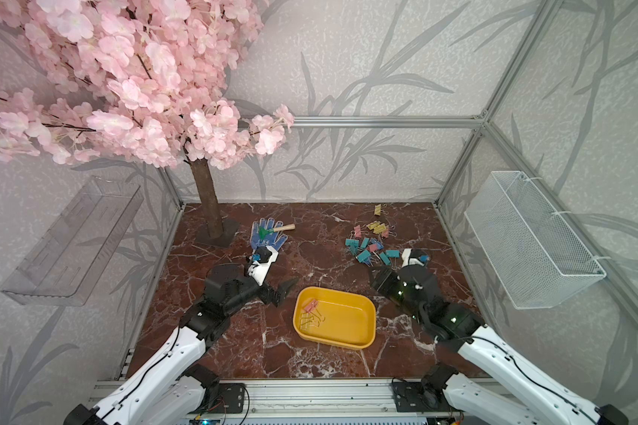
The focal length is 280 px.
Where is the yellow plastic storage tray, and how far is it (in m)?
(351, 317), 0.898 m
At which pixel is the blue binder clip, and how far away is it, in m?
(373, 241), 1.057 m
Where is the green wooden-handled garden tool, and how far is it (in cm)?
(263, 232), 111.6 cm
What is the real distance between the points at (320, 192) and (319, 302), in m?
0.520
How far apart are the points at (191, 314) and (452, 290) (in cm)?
85.6
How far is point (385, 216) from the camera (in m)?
1.184
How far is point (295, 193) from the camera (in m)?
1.247
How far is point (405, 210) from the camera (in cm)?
120.6
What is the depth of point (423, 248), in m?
1.079
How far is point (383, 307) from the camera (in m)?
0.924
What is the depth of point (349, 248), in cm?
107.3
